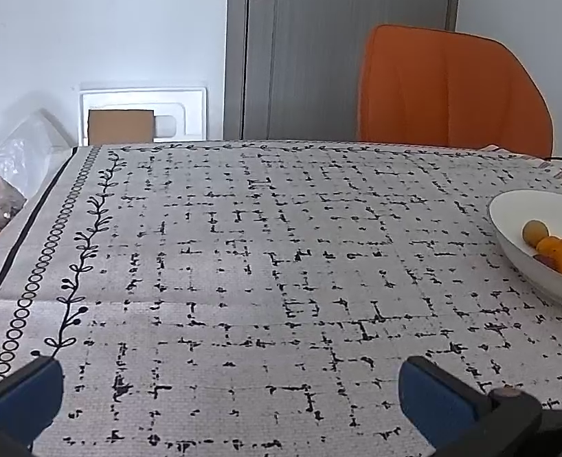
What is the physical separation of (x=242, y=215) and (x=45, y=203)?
198mm

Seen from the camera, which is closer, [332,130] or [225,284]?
[225,284]

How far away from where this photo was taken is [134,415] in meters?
0.251

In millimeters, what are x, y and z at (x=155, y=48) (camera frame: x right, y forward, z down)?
(-437, 1705, -644)

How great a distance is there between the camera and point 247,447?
24.5cm

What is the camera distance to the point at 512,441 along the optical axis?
7.6 cm

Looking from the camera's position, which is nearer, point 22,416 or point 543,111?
point 22,416

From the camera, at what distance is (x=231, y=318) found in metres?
0.342

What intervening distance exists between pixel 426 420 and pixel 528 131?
3.336 ft

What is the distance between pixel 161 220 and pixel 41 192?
156mm

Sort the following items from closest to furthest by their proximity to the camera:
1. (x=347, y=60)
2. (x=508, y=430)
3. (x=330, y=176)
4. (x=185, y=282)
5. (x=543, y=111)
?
(x=508, y=430) < (x=185, y=282) < (x=330, y=176) < (x=543, y=111) < (x=347, y=60)

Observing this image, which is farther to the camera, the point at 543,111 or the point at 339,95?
the point at 339,95

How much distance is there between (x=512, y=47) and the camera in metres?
1.498

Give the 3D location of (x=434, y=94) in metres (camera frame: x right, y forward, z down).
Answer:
(0.309, 0.967, -0.266)

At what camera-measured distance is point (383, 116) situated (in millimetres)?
879

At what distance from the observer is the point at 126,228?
44.1 cm

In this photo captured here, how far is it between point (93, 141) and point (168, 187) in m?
1.374

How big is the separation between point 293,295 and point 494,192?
0.338m

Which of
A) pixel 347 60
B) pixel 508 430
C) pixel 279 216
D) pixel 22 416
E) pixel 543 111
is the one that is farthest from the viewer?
pixel 347 60

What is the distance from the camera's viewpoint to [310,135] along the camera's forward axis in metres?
1.942

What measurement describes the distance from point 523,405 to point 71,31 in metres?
1.873

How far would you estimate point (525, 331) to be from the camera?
1.146 ft

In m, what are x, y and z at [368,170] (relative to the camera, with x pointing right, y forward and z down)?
(0.105, 0.601, -0.068)
